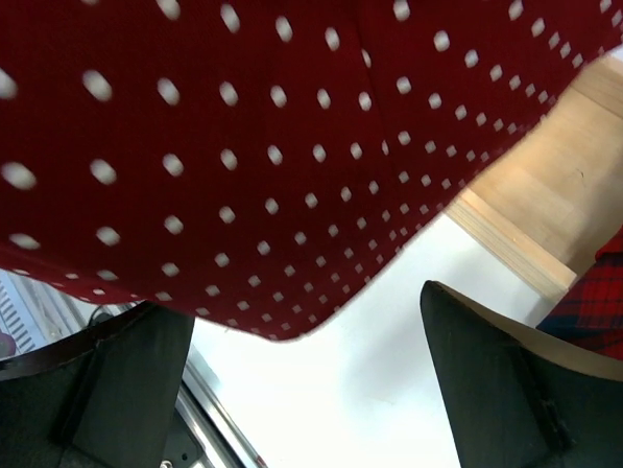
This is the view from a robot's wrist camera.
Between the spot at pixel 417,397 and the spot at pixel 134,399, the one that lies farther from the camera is the spot at pixel 417,397.
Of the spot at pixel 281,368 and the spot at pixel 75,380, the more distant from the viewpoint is the spot at pixel 281,368.
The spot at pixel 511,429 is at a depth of 8.3 centimeters.
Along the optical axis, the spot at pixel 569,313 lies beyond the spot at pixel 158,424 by 22.7 centimeters.
